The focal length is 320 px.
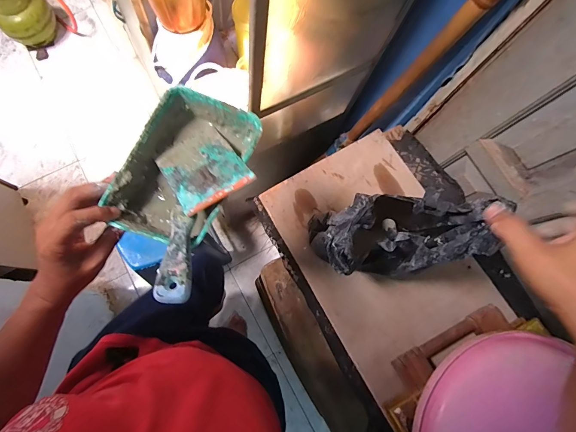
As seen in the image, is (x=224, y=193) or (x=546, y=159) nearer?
(x=224, y=193)

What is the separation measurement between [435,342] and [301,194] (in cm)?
37.3

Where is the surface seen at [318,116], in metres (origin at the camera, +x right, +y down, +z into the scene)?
(0.075, -0.256, 0.841)

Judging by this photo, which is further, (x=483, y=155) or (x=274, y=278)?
(x=274, y=278)

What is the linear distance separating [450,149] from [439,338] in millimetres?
377

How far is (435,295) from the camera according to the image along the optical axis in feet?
2.244

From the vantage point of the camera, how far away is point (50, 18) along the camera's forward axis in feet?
4.695

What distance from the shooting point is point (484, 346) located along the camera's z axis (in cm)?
57.8

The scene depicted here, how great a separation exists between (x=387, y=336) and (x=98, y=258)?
52.6 cm

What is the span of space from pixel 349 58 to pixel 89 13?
5.460 feet

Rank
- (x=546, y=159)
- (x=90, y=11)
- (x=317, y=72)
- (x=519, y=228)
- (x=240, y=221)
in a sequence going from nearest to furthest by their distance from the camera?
(x=519, y=228) → (x=546, y=159) → (x=317, y=72) → (x=240, y=221) → (x=90, y=11)

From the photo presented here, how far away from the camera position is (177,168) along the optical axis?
1.127ft

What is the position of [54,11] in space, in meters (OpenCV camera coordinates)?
(-1.145, -1.000, 1.461)

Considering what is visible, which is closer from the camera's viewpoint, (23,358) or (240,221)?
(23,358)

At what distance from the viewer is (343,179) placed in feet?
2.373

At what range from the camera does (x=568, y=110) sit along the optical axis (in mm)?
502

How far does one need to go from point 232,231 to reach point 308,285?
821 mm

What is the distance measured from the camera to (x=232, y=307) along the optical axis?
136.4 centimetres

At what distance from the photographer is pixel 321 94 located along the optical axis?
0.730 m

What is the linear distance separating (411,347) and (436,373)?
6.2 cm

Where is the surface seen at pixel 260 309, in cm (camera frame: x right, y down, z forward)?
(-12.3, 39.9, 136.9)

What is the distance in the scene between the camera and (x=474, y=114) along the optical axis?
2.049ft

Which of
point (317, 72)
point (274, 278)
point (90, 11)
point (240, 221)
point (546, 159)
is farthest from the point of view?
point (90, 11)
